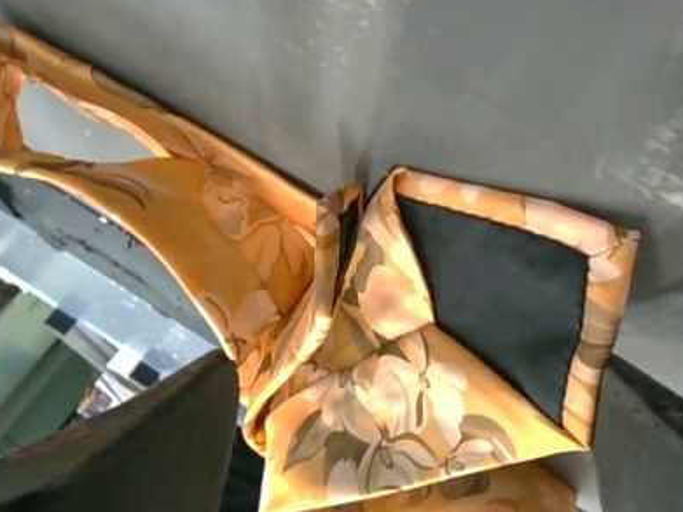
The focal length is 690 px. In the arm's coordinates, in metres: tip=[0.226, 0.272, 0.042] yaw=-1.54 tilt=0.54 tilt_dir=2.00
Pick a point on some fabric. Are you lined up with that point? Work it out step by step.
Fabric: pixel (418, 332)
Going straight down, the gripper lands at: (441, 309)
Offset right in the image ≈ -0.003 m
Offset up in the image ≈ -0.009 m
Image right, in the arm's axes = (cos(yaw), sin(yaw)) = (cos(-1.54), sin(-1.54)) = (0.031, -1.000)
Image up, in the arm's axes = (-sin(yaw), cos(yaw)) = (1.000, 0.031)
Move = offset right × image right + offset up × image up = -0.003 × (0.031, -1.000) + (-0.009) × (1.000, 0.031) = (-0.009, 0.003) m
Goal = tip + move = (0.226, 0.272) + (-0.009, 0.003) = (0.217, 0.275) m
Length of the move = √((-0.009)² + 0.003²) = 0.009 m
Lined up (within 0.02 m)? 0.009 < 0.02, so yes
